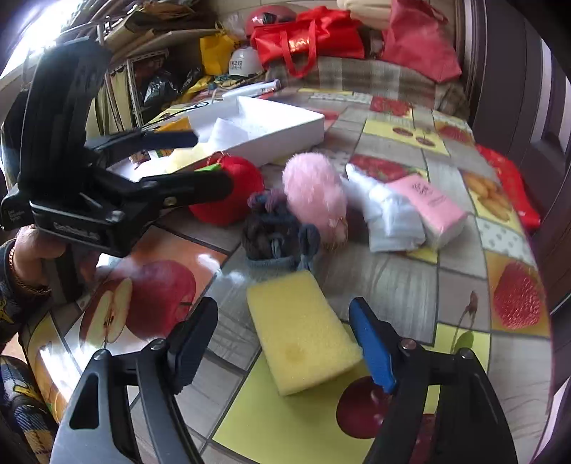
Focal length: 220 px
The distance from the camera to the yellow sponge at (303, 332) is 9.6 centimetres.
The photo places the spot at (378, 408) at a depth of 8.7 centimetres.
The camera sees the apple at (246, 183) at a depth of 17.0 centimetres.
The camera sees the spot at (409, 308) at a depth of 12.5 centimetres.
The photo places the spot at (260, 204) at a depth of 14.3 centimetres.
